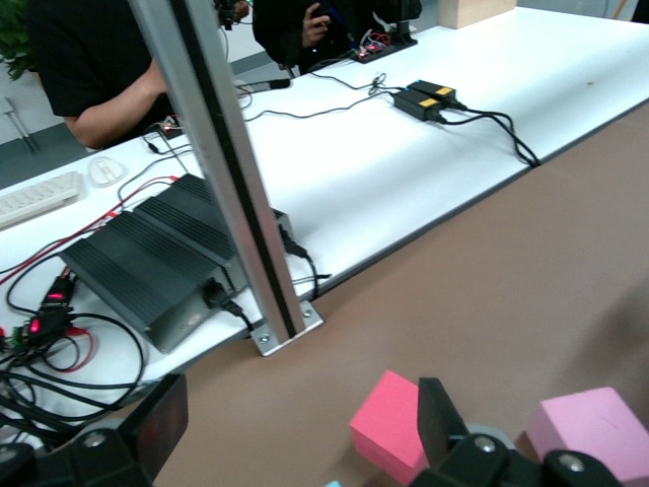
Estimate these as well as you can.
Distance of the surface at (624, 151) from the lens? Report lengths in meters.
0.632 m.

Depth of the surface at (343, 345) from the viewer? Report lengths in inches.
17.6 in.

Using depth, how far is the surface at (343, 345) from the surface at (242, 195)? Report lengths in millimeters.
220 mm.

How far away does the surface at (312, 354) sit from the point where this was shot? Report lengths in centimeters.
44.4 cm.

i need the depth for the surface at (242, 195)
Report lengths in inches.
12.4 in.

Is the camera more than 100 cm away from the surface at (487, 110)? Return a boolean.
False

